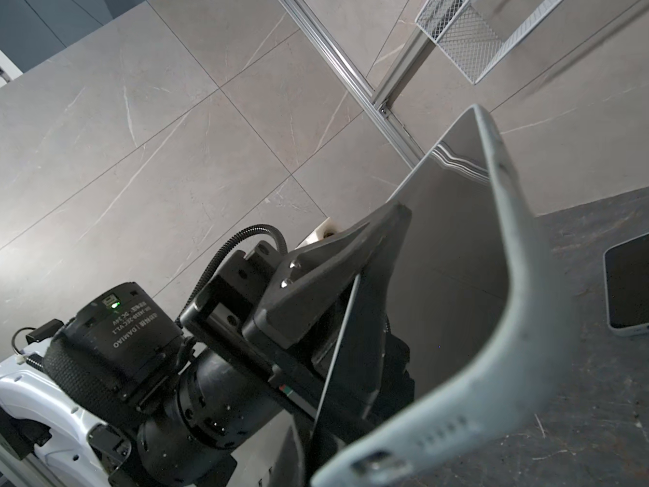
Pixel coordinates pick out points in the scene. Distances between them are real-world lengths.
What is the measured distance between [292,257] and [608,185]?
0.64 m

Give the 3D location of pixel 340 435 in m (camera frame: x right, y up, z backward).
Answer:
(0.004, -0.048, -0.085)

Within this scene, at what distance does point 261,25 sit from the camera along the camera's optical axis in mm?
834

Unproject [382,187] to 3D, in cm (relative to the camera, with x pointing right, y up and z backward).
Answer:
(15.2, 13.5, -85.1)

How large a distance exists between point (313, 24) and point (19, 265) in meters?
0.82

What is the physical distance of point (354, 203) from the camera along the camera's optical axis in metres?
0.82

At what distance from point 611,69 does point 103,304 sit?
0.66 metres

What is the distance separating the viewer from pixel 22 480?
1.748 ft

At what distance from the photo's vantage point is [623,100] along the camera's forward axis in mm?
476

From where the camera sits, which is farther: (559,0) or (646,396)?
(559,0)

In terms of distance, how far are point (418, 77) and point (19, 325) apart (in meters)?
0.94

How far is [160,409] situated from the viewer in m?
0.19

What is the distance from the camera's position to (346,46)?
0.83m

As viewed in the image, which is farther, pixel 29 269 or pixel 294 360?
pixel 29 269

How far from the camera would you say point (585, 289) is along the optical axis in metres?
0.42

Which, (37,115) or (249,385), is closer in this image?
(249,385)

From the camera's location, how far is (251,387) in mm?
158
